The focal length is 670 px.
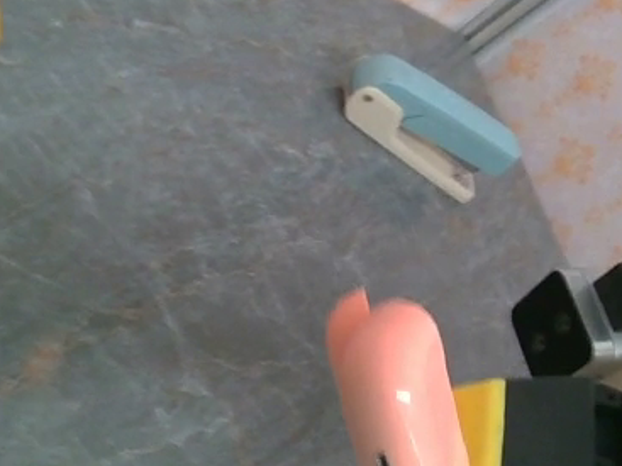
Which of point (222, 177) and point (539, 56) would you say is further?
point (539, 56)

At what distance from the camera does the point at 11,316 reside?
257 mm

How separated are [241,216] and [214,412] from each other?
0.377 ft

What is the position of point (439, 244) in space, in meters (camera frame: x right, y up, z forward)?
(0.099, -0.009, 0.507)

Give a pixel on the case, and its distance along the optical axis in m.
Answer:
[399, 417], 0.154 m

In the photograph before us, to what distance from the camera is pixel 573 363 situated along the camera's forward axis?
0.819 ft

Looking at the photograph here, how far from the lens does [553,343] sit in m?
0.260

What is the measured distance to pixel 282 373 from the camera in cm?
33.6

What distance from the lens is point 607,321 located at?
24.8cm

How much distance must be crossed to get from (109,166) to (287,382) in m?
0.135

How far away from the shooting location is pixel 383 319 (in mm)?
166

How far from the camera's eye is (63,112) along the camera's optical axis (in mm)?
321

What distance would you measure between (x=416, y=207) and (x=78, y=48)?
0.870 feet

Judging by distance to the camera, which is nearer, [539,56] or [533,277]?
[533,277]

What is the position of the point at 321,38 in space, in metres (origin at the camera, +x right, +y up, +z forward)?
(0.009, 0.152, 0.529)

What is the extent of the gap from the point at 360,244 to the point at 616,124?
1.417 ft

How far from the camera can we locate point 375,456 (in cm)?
15.7

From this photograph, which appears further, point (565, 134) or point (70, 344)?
point (565, 134)
